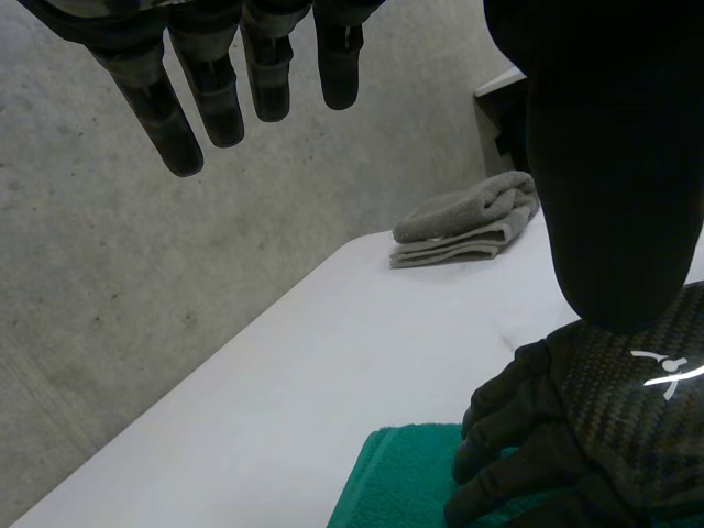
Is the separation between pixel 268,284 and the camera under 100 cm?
yes

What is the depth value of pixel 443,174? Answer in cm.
approximately 140.7 cm

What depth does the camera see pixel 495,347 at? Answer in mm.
approximately 416 mm

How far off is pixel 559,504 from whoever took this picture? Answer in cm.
approximately 17.5 cm

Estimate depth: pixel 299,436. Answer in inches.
approximately 16.4 in

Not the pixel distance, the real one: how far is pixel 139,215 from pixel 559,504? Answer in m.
approximately 0.666 m

